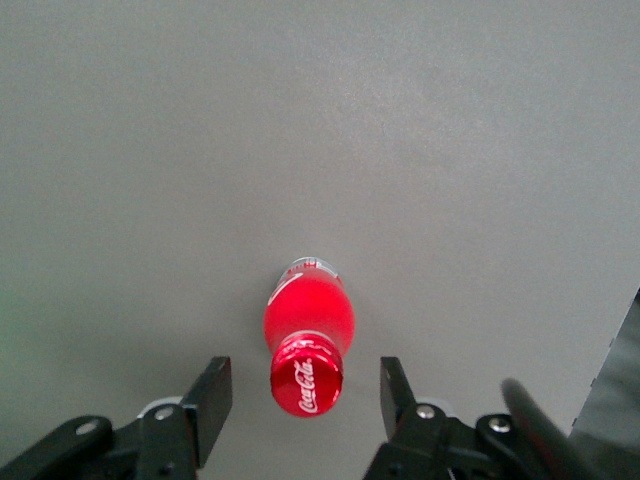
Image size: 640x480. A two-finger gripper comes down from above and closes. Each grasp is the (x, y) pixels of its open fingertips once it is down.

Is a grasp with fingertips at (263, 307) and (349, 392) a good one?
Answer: Yes

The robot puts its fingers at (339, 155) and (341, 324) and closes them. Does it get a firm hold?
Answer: No

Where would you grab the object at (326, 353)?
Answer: [[249, 353], [362, 351]]

